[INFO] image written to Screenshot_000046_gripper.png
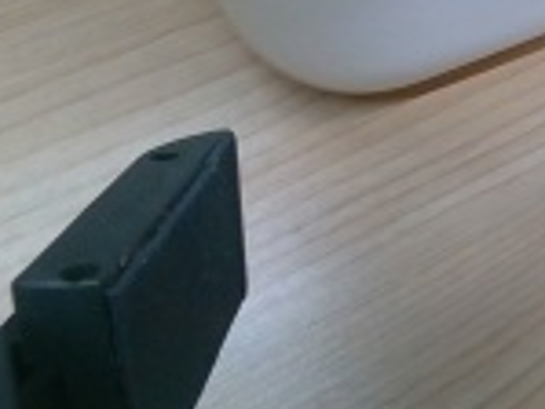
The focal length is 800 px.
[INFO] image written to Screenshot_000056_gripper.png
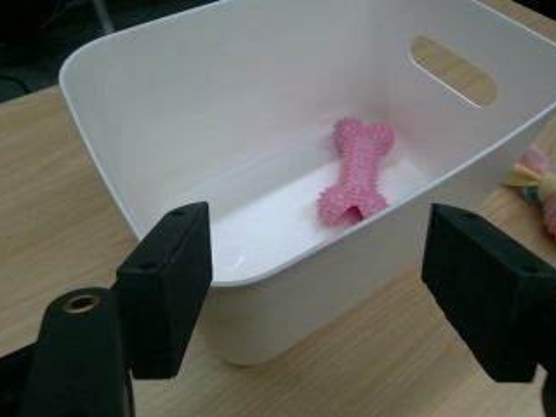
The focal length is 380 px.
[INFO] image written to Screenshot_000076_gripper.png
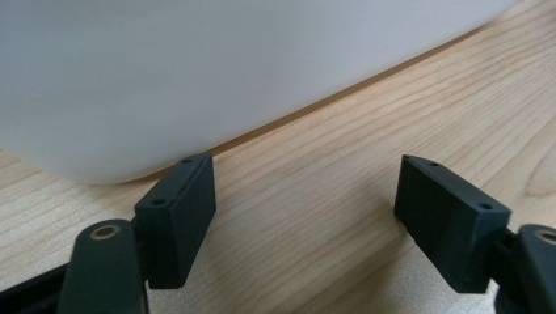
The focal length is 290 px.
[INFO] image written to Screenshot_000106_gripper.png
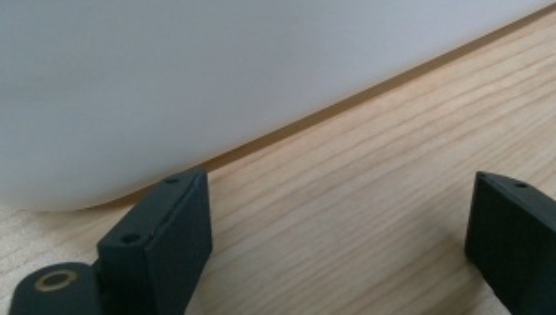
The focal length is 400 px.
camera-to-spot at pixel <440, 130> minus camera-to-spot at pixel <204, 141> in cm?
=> 2 cm.
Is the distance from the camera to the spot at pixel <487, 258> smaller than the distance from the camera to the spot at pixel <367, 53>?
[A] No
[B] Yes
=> B
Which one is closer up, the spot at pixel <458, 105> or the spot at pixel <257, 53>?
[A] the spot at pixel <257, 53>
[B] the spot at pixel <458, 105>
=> A
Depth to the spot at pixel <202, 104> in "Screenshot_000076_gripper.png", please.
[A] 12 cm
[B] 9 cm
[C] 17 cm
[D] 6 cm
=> B
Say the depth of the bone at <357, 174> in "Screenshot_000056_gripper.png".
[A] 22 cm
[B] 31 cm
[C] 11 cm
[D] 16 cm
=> B
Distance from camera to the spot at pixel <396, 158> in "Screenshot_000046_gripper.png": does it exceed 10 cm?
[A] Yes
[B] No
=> A
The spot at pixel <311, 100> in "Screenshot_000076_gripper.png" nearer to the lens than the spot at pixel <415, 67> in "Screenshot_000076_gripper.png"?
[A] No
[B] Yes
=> B
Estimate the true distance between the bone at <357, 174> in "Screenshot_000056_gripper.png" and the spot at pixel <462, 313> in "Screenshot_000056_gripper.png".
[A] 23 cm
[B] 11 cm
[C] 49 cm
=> A
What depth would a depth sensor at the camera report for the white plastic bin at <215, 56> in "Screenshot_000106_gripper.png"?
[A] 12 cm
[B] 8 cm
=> B
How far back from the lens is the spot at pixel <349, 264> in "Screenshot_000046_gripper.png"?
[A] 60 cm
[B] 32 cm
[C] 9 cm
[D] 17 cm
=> D
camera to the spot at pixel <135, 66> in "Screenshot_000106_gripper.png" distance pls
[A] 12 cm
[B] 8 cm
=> B
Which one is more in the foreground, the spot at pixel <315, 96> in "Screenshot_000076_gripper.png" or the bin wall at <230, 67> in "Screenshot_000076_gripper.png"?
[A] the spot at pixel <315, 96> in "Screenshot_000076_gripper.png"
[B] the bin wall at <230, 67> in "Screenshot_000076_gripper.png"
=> B
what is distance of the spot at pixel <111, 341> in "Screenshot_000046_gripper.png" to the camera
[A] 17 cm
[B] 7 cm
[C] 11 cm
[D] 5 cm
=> B
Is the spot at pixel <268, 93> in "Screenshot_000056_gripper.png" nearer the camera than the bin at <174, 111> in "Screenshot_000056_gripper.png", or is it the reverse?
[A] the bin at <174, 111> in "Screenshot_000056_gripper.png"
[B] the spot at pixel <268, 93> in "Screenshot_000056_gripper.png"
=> A
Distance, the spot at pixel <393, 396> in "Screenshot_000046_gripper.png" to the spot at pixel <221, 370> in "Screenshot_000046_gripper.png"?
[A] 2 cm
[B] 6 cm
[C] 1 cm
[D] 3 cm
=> D
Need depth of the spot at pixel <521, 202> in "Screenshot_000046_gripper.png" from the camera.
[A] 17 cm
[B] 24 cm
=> A
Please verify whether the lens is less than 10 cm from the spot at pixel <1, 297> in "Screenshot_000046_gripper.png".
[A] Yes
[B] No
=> B
